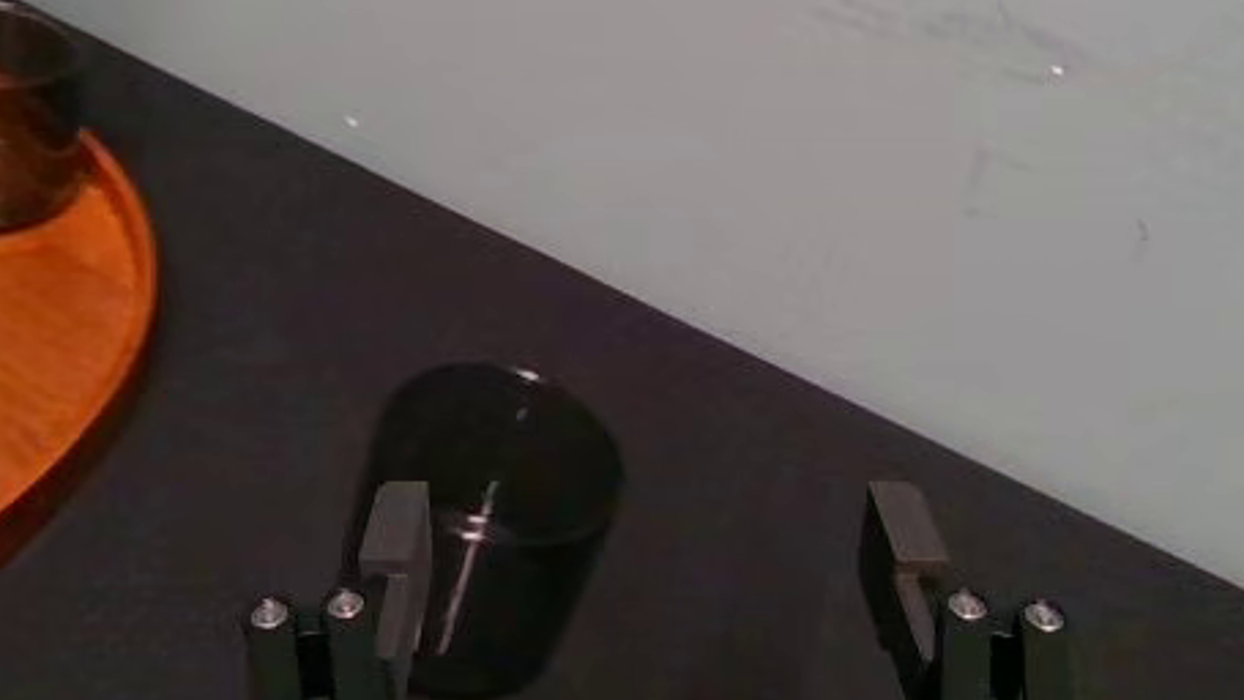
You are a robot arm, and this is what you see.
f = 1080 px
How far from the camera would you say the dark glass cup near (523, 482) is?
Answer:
About 0.322 m.
